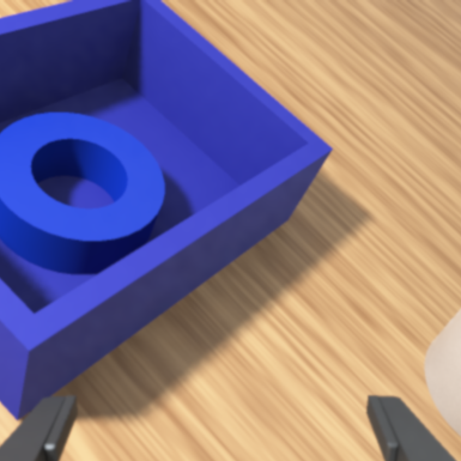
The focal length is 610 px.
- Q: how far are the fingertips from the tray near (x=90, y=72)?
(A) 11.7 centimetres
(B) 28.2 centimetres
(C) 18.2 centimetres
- C
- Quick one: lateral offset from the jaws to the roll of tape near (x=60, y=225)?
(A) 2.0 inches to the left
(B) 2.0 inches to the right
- A
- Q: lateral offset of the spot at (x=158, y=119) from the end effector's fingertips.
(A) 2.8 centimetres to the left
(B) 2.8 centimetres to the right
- A
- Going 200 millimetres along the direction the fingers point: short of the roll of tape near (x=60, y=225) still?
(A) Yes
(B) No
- B
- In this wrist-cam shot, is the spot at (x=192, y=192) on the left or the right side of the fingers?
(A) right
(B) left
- B
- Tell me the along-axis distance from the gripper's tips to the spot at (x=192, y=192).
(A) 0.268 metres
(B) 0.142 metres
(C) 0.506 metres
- B
